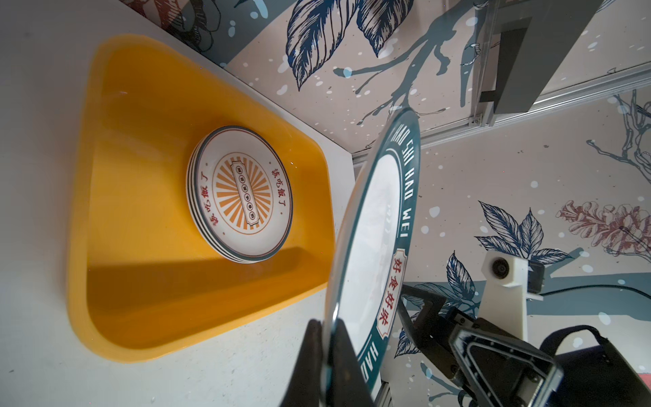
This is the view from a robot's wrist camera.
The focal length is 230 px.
Input: Estimate the camera's range to the spot at pixel (416,388). (in millimetres) A rough figure will do. Digits only.
Output: 714
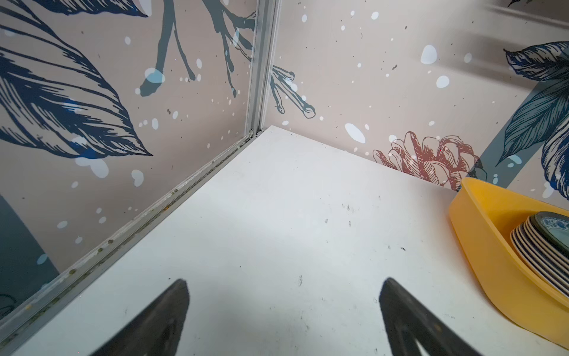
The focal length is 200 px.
Input: Estimate the camera's range to the spot at pixel (495,267). (in millimetres) A rough figure will do. Digits only.
Output: 251
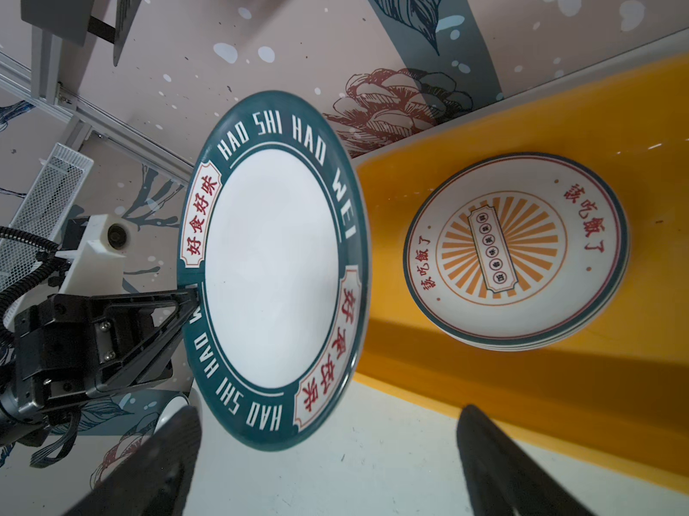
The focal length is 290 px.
Input: Estimate the camera's range to the spot at pixel (547,28). (in millimetres) A rough figure will do. Digits only.
Output: 308
